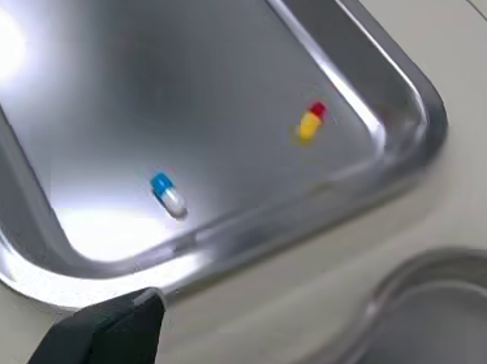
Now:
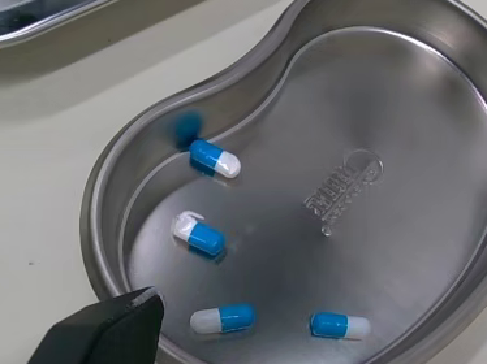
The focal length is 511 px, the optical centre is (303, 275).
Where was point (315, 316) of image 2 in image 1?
out of view
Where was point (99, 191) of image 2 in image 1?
out of view
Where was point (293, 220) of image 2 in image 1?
out of view
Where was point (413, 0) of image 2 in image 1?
out of view
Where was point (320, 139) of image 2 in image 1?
out of view
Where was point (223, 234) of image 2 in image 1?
out of view
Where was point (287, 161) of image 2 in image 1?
out of view
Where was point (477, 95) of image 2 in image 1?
out of view
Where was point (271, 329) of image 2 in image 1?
out of view
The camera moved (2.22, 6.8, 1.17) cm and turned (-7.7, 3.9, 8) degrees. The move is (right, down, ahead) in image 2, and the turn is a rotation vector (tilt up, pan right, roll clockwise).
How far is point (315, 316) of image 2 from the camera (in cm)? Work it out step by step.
Same point in image 1: out of view, so can't triangulate
Depth ≈ 16.1 cm
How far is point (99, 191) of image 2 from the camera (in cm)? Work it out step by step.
Same point in image 1: out of view, so can't triangulate
Depth ≈ 14.3 cm
